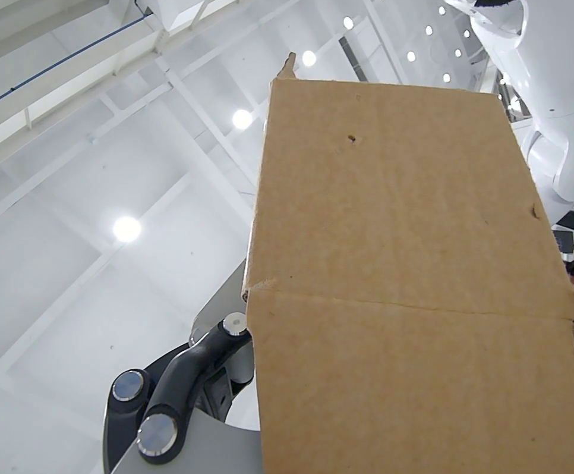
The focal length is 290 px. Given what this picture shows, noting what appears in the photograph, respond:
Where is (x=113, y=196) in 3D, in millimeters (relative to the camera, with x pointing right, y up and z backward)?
(-2587, 561, -3996)

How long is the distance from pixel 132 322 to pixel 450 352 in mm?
4943

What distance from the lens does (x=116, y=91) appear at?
3.954 m

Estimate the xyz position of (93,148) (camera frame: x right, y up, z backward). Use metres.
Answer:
(-2.800, 1.240, -3.878)

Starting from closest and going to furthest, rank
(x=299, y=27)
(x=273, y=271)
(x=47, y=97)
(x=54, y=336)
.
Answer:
(x=273, y=271) < (x=47, y=97) < (x=54, y=336) < (x=299, y=27)

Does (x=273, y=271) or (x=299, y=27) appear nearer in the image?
(x=273, y=271)

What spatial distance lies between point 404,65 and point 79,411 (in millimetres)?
8280

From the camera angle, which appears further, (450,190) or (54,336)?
(54,336)

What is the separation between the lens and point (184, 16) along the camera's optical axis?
358.1 centimetres

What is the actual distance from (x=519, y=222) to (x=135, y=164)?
478.5 cm

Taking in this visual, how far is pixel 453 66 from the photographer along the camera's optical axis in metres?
5.870

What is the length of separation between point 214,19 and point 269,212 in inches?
223.52

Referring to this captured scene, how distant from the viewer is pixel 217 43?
4631 millimetres

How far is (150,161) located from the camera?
4183 millimetres

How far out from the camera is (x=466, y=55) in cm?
575.6

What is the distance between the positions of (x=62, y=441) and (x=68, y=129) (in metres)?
4.455

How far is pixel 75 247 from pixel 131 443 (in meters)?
4.849

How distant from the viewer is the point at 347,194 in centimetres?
7.3

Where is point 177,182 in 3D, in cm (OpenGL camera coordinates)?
(-176.8, 80.2, -434.3)

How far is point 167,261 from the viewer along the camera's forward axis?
4.306 meters

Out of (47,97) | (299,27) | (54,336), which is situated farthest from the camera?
(299,27)

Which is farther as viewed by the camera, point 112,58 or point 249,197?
point 249,197

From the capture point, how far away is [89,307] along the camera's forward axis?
154.08 inches
